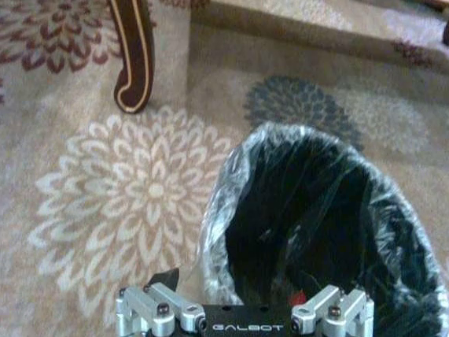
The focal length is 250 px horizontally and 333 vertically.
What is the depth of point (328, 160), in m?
0.296
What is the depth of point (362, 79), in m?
0.963
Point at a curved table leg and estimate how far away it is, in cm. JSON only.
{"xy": [131, 17], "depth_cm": 50.8}
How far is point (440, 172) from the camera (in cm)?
75.5
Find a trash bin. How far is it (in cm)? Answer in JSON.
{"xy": [283, 202], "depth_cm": 31.7}
